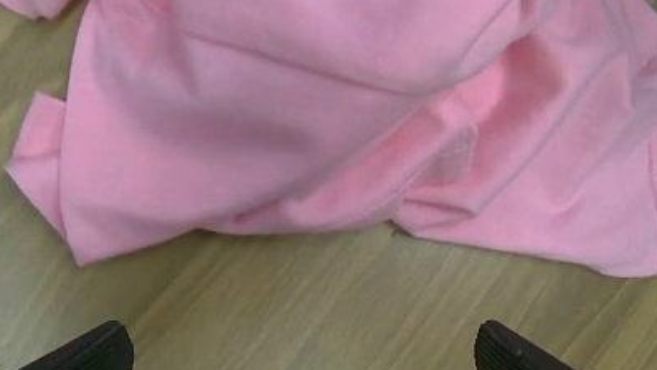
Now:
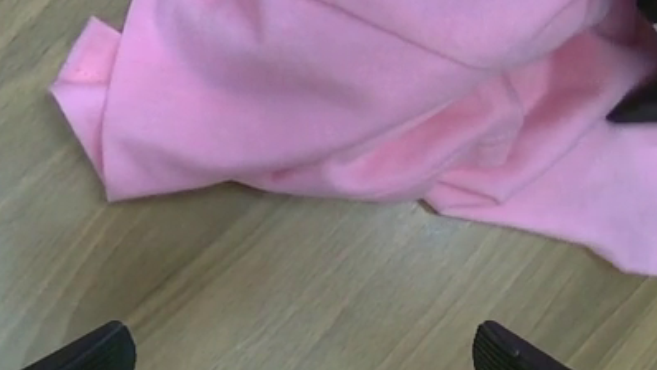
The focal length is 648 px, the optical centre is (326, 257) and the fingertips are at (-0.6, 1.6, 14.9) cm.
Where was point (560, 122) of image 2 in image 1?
[521, 126]
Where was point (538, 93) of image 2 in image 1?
[492, 101]
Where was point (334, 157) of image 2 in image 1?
[290, 195]
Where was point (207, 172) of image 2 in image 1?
[167, 225]
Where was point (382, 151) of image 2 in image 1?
[336, 183]
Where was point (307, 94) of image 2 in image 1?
[250, 139]
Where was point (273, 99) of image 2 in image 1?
[218, 148]
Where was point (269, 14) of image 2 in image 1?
[198, 66]
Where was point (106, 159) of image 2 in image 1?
[68, 227]
